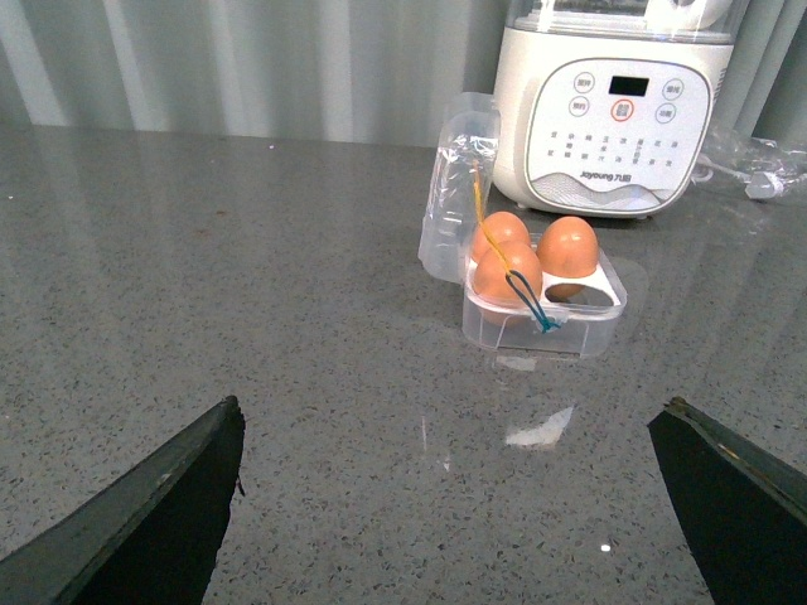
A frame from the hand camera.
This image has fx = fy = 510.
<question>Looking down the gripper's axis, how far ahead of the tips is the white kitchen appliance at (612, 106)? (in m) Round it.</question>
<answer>0.38 metres</answer>
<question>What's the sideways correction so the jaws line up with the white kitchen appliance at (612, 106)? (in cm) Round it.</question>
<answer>right: 17 centimetres</answer>
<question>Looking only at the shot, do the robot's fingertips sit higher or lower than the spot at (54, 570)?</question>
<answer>higher</answer>
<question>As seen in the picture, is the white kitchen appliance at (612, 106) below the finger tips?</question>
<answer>no</answer>
